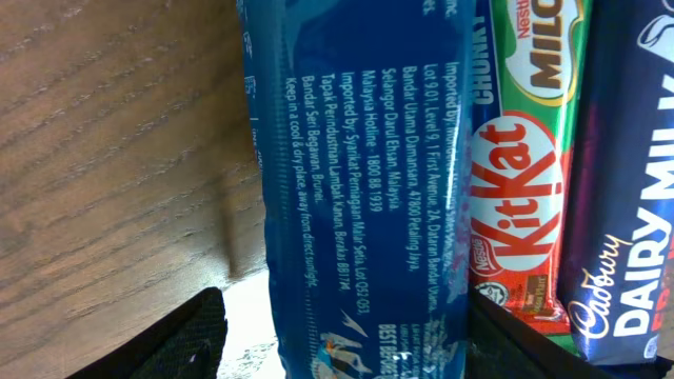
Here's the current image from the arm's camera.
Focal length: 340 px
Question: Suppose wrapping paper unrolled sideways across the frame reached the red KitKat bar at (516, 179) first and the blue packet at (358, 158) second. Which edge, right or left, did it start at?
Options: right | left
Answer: right

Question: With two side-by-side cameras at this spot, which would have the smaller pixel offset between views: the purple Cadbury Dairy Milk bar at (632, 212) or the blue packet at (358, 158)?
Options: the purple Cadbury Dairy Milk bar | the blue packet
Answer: the purple Cadbury Dairy Milk bar

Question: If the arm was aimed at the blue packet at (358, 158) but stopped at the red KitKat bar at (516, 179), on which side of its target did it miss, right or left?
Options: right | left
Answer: right

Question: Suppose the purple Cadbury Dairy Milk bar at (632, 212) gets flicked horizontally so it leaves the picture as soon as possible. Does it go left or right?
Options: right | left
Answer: right

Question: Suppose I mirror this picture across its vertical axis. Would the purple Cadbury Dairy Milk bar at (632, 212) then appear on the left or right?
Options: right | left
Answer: left

